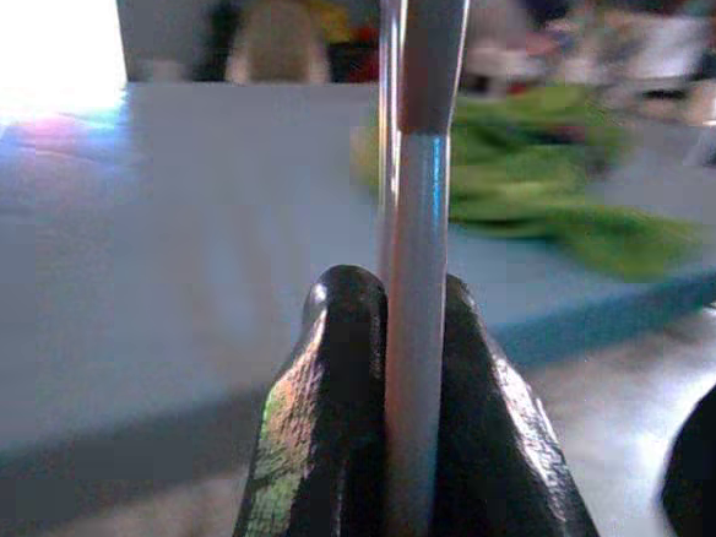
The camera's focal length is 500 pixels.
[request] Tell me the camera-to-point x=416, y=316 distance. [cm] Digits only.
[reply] 5.9
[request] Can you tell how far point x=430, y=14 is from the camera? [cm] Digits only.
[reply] 5.8
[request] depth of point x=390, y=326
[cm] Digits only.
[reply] 6.0
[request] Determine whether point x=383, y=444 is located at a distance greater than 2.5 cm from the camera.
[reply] yep
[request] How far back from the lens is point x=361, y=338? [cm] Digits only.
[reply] 6.7
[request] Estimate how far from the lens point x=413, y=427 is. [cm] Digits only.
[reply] 5.9
